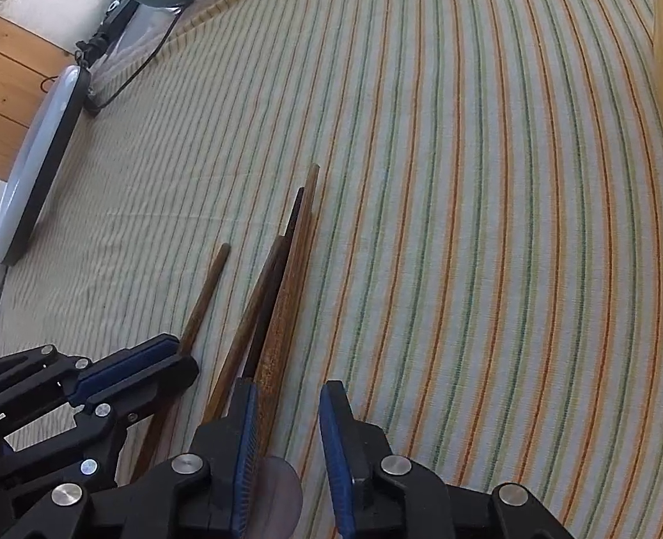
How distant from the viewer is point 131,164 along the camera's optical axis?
257 millimetres

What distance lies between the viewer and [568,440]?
94 mm

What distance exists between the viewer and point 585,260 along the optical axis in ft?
0.351

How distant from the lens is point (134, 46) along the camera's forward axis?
14.26 inches

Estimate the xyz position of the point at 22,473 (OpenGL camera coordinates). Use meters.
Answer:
(-0.114, -0.077, -0.098)

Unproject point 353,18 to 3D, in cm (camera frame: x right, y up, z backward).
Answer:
(1.7, 14.1, -18.8)

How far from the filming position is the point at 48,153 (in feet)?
0.915

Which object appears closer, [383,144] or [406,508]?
[406,508]

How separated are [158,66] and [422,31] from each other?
0.243 m

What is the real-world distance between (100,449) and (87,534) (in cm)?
8.1

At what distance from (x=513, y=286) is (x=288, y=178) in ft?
0.355

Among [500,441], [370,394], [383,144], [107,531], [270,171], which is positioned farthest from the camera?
[270,171]

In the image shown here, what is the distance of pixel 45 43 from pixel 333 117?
593mm

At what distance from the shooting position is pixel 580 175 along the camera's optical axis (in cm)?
11.4

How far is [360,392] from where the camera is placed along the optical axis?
0.431 ft

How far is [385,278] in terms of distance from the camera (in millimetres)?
140

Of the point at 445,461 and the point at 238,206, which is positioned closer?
the point at 445,461

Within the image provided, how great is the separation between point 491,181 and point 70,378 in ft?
0.647

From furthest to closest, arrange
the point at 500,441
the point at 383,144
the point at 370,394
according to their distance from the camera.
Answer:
1. the point at 383,144
2. the point at 370,394
3. the point at 500,441

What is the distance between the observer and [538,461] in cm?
9.6

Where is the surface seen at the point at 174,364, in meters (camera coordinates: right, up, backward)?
(-0.069, -0.042, -0.159)

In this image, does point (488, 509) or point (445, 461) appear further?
point (445, 461)

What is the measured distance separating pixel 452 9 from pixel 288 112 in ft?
0.335
